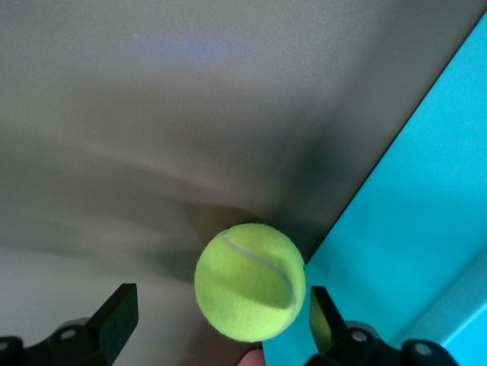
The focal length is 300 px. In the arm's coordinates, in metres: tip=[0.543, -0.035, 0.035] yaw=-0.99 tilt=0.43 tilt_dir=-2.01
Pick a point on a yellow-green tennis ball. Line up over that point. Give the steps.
Yellow-green tennis ball: at (249, 274)
Going straight down, the gripper lands at: (226, 291)
Error right in the picture ≈ 0.012 m
Error up in the picture ≈ 0.018 m
Picture right, in the arm's axes = (cos(yaw), sin(yaw)) = (cos(-0.99), sin(-0.99)) = (0.549, -0.836)
Picture up, in the arm's axes = (-sin(yaw), cos(yaw)) = (0.836, 0.549)
Move = error right * picture right + error up * picture up = 0.012 * (0.549, -0.836) + 0.018 * (0.836, 0.549) = (0.022, 0.000) m
Target = tip + move = (0.543, -0.035) + (0.022, 0.000) = (0.565, -0.035) m
Distance to move = sqrt(0.022^2 + 0.000^2) = 0.022 m
Already lined up (within 0.02 m)? 0.022 >= 0.02, so no
